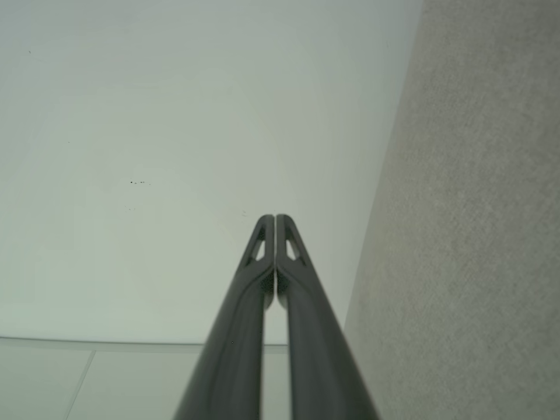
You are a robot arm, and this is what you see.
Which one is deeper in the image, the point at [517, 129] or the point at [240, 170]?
The point at [240, 170]

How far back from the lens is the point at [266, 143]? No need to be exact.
Approx. 24 inches

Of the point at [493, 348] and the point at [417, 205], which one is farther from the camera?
The point at [417, 205]

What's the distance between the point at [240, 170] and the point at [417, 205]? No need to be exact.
Approx. 17 inches

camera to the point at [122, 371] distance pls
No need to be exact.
Approx. 35 inches

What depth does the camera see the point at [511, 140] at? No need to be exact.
Approx. 7 inches

